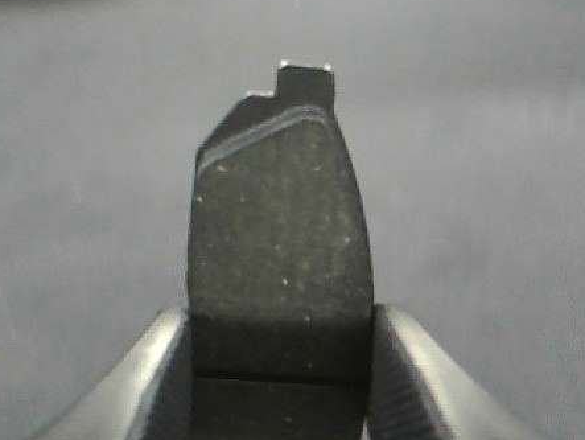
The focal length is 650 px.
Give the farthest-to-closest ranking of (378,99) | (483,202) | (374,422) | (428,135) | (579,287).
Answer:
(378,99), (428,135), (483,202), (579,287), (374,422)

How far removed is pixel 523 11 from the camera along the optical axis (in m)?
0.73

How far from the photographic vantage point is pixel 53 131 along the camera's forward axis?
641 millimetres

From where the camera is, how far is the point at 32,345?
0.44 metres

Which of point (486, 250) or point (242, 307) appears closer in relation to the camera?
point (242, 307)

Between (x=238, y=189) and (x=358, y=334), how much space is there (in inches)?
1.34

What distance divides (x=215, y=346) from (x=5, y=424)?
0.33m

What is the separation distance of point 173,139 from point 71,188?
0.337 ft

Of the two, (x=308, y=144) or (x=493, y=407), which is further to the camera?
(x=308, y=144)

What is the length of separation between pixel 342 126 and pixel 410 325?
0.50 metres

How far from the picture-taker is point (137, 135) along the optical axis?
620 millimetres

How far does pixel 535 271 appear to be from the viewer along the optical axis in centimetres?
44.0

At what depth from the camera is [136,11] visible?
84.7cm

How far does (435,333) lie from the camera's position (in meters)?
0.41

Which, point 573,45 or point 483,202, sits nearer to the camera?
point 483,202

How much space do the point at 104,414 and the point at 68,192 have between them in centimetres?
51.5

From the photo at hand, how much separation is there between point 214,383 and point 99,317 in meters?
0.35

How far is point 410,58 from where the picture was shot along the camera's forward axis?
2.218 feet

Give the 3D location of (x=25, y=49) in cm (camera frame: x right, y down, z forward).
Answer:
(-32.9, -21.0, 79.5)

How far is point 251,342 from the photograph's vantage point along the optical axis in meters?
0.12

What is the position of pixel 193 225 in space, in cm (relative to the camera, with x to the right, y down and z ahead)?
(-1.8, 0.1, 11.8)

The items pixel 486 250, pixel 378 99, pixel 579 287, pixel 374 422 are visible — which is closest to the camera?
pixel 374 422

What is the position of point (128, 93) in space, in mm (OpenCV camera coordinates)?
(-173, -134, 684)
